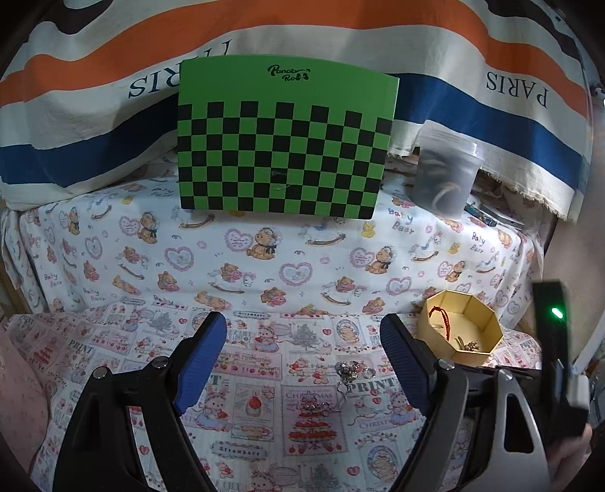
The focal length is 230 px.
Q1. farther from camera: the point at (441, 251) than the point at (229, 192)?
A1. Yes.

Q2. Give me the depth of the point at (369, 268). In cm, please.
A2. 25.8 centimeters.

Q3. The point at (408, 196): how much farther than the point at (313, 56) in cm?
A3. 7.8 centimeters.

Q4. Compared with the point at (276, 369), is the point at (302, 402) closer to the camera?
A4. Yes.

Q5. How far is it from the point at (408, 196) over to the point at (369, 268) in cm?
A5. 12.8 centimeters.

